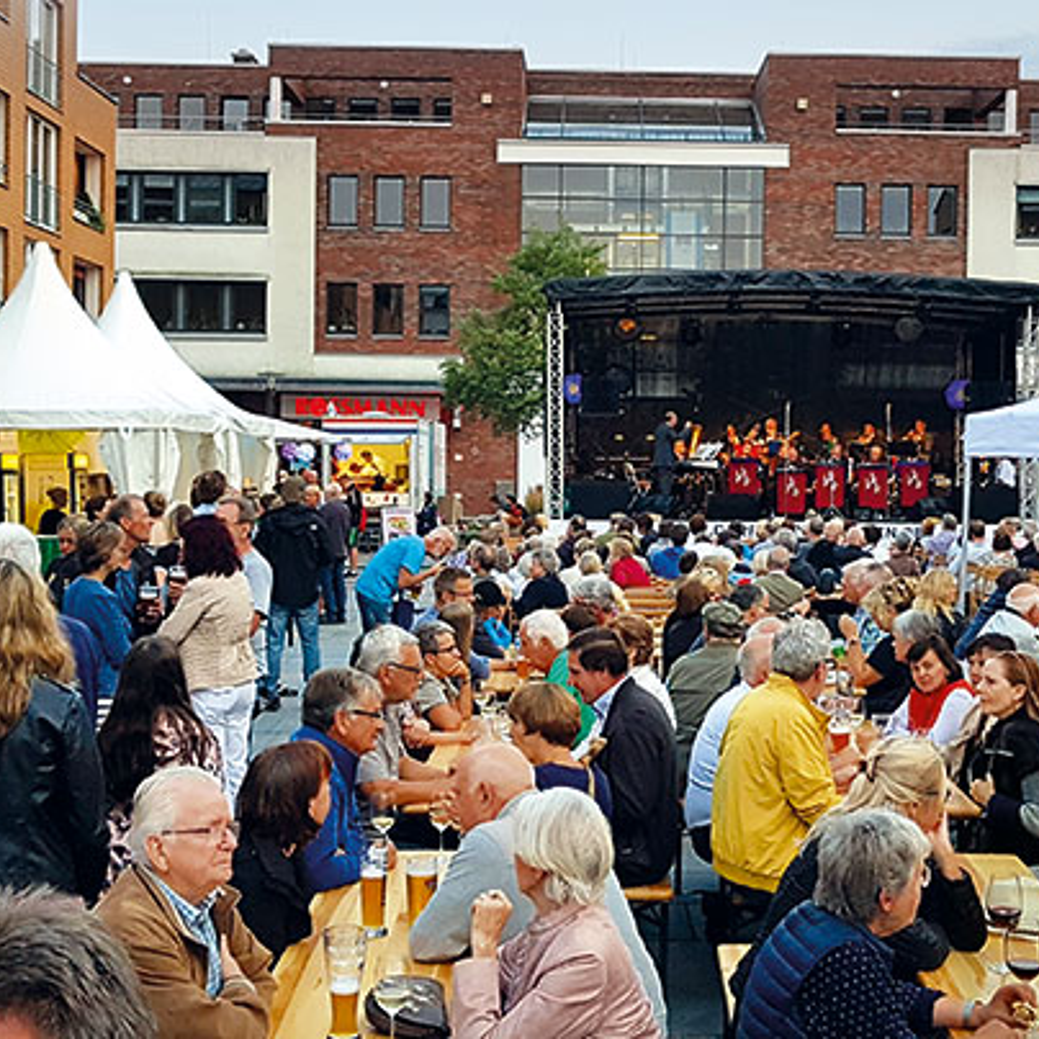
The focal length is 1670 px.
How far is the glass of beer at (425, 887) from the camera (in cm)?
488.9
